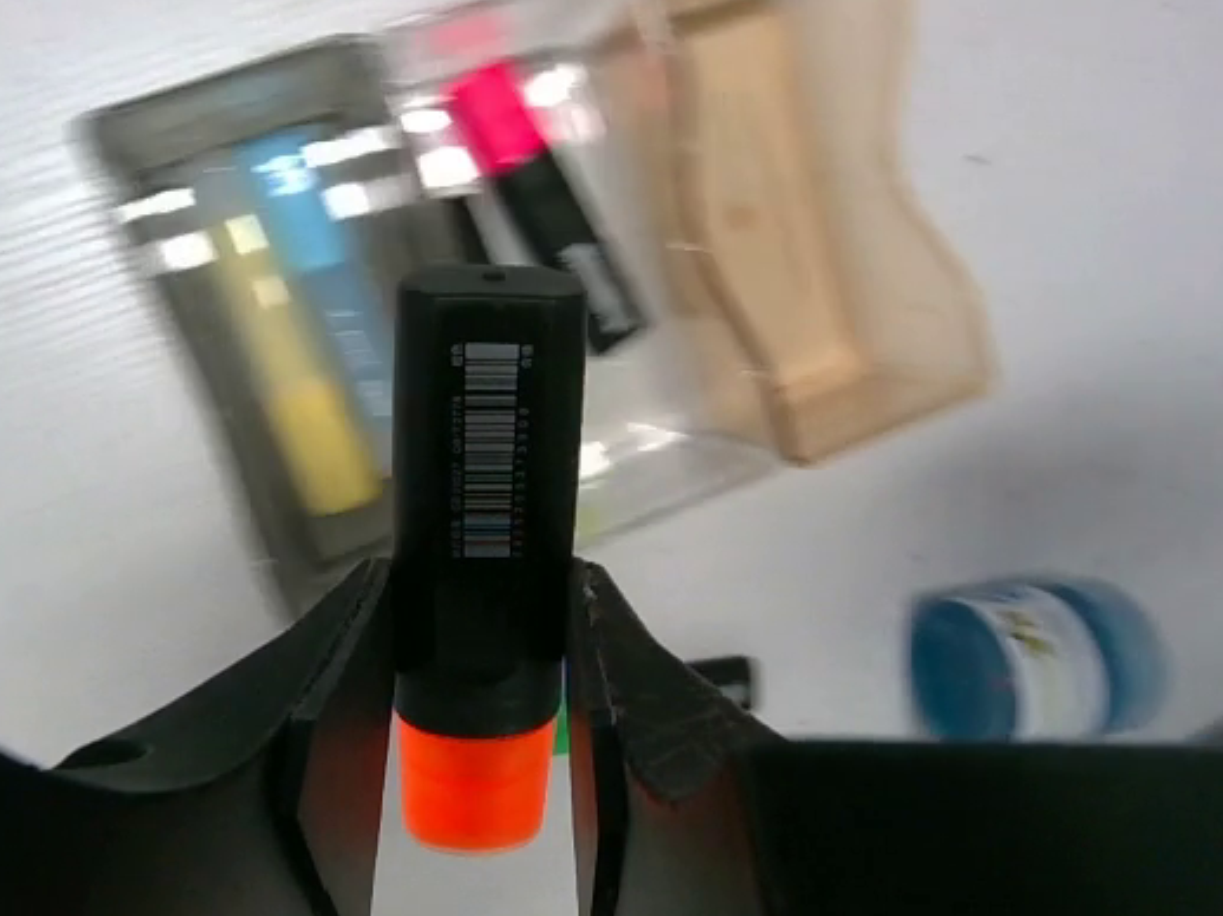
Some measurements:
The marker at pixel x=489, y=338 is roughly 2.5 cm across.
Of the marker at pixel x=489, y=338 and the orange cap, the camera is farther from the orange cap.
